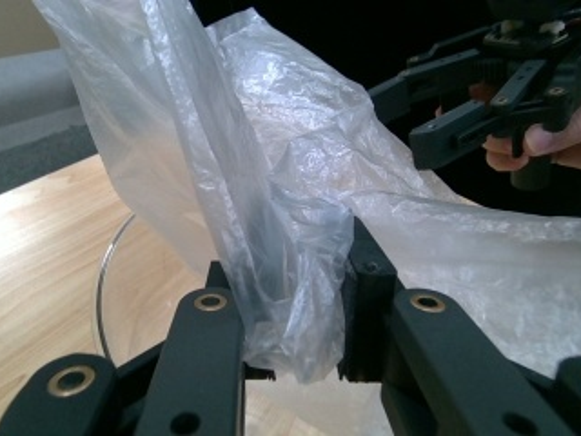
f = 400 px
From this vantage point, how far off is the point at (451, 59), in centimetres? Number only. 27
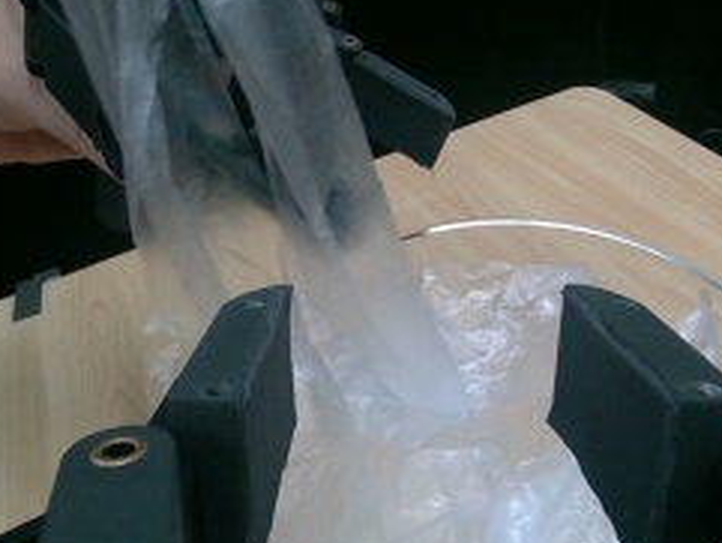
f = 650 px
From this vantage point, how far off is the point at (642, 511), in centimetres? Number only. 7
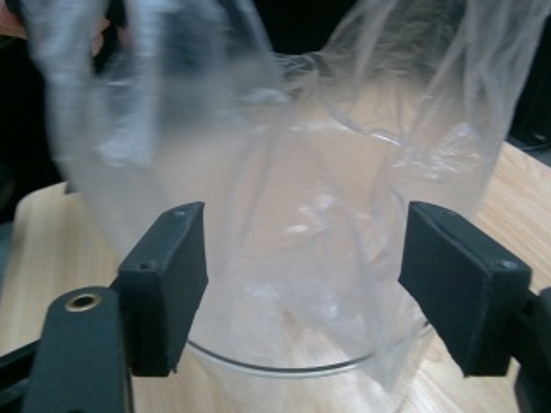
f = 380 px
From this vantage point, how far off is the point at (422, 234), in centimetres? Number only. 9
